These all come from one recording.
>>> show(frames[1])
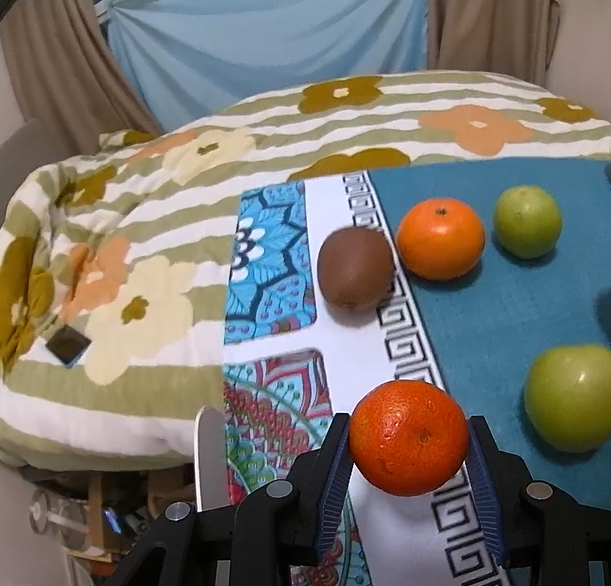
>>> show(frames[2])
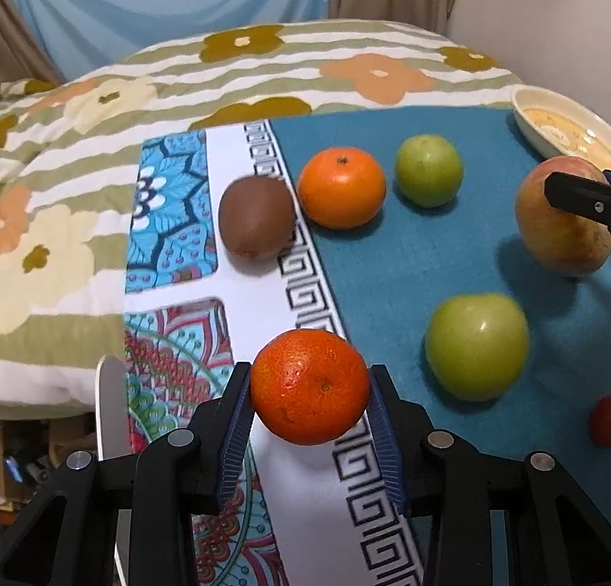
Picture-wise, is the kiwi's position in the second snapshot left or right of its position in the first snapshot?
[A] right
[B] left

[B] left

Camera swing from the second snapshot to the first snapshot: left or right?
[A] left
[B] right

[A] left

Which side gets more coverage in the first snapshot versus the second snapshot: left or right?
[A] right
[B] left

[B] left

